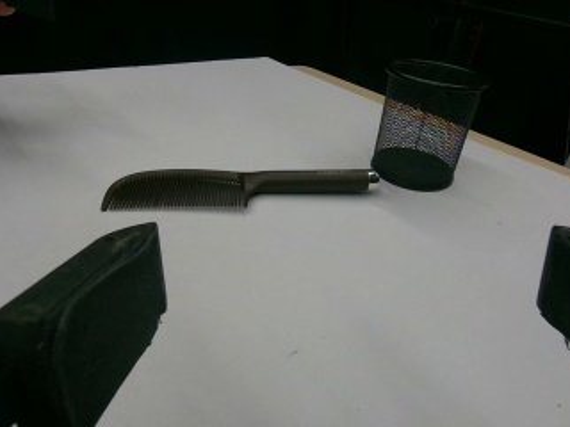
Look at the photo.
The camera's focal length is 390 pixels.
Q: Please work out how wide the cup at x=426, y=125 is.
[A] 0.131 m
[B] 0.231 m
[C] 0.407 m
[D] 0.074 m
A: [D]
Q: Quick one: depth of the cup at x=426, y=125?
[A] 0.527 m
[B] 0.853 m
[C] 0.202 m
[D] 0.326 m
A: [D]
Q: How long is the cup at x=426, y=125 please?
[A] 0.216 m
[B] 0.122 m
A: [B]
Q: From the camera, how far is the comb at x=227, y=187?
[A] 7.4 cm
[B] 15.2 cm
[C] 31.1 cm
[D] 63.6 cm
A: [C]
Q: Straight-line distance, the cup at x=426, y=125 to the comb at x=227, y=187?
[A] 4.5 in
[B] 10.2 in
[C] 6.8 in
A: [C]
